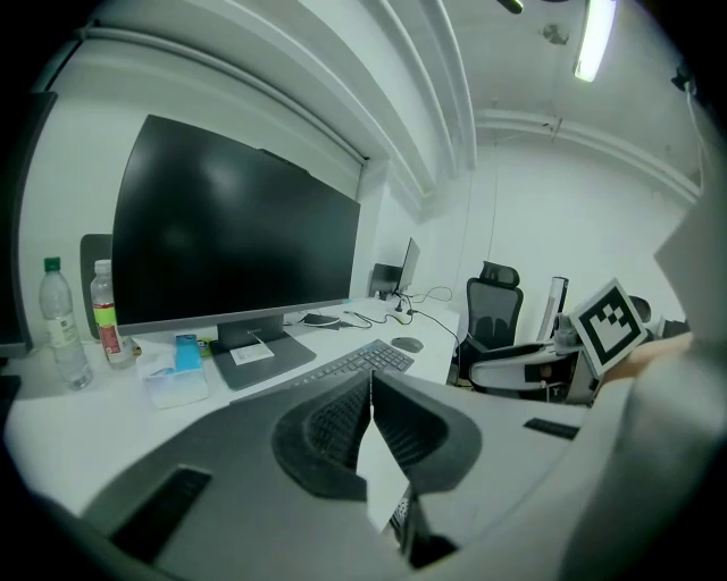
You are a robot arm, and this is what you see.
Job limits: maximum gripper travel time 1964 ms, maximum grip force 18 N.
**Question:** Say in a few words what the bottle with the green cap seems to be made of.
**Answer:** Clear plastic

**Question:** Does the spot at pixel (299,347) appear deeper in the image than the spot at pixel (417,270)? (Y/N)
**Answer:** N

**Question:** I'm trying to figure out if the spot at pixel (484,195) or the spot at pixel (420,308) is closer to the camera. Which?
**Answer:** The spot at pixel (420,308)

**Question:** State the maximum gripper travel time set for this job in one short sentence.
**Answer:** The maximum gripper travel time is 1964 ms.

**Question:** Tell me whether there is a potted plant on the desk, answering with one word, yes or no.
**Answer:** No

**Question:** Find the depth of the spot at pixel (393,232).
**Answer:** 136 cm

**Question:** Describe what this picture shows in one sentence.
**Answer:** A fisheye view from a gripper shows a white office desk with a large dark monitor, a keyboard, a mouse and plastic bottles, with an office chair in the background.

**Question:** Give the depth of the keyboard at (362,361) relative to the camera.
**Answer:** 40 cm

